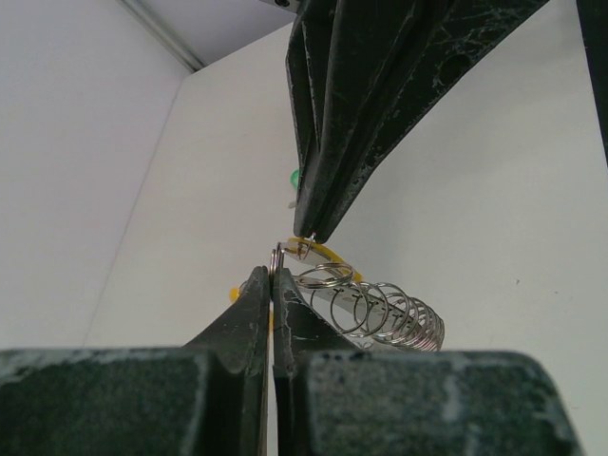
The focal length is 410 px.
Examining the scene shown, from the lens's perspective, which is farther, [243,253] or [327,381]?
[243,253]

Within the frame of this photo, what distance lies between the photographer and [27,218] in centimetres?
59.6

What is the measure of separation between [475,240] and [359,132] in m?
0.28

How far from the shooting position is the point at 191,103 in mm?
818

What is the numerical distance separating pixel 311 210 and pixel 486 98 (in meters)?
0.36

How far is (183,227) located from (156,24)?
47.5cm

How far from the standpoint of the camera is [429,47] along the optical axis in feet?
0.38

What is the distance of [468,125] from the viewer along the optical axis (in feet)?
1.42

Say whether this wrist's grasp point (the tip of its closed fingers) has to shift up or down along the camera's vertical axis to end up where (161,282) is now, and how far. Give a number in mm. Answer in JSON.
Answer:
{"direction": "down", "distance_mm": 63}

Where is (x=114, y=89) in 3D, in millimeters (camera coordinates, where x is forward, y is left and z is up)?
(748, 357, 260)

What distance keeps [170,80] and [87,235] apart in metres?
0.39

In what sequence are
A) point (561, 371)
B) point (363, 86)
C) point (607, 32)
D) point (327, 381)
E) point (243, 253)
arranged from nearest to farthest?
point (327, 381) < point (363, 86) < point (561, 371) < point (607, 32) < point (243, 253)

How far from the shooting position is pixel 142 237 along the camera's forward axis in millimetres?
688

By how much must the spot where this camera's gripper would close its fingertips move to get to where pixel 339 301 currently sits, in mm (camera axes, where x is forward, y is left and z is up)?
(23, -26, -12)

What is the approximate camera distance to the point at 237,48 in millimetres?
869

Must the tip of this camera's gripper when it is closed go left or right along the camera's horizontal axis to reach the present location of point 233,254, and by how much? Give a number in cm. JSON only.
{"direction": "left", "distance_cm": 8.3}

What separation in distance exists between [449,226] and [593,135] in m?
0.14

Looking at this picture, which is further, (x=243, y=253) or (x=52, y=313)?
(x=52, y=313)

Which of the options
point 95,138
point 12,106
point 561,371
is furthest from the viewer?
point 95,138

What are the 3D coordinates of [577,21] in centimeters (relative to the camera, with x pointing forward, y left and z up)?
(42.1, -27.0, 20.4)

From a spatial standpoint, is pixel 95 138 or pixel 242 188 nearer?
pixel 242 188

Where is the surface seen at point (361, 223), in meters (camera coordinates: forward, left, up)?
(0.451, -0.062, 0.005)

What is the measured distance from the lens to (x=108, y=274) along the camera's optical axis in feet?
2.28

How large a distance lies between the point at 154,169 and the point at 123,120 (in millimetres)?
108

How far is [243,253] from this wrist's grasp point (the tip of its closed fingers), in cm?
38.8

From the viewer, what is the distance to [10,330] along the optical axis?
22.03 inches

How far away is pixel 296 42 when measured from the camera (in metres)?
0.16
